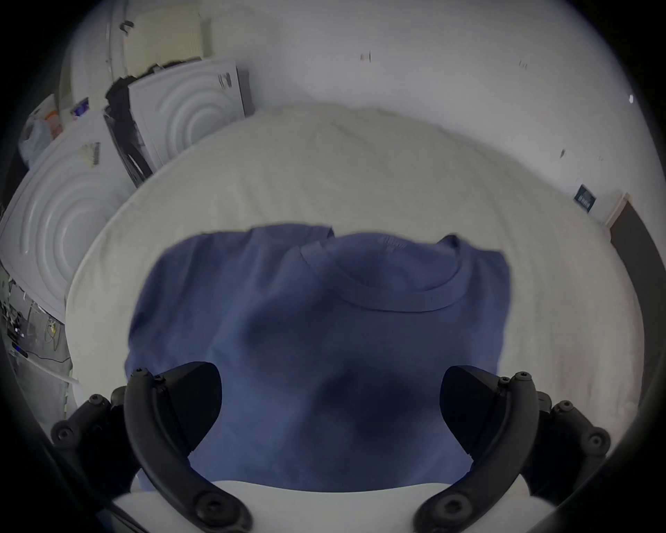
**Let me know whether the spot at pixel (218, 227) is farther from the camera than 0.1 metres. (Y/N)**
Y

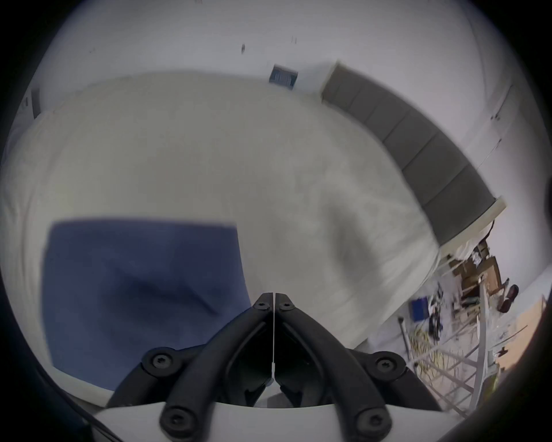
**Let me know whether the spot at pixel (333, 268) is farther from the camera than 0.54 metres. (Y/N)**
N

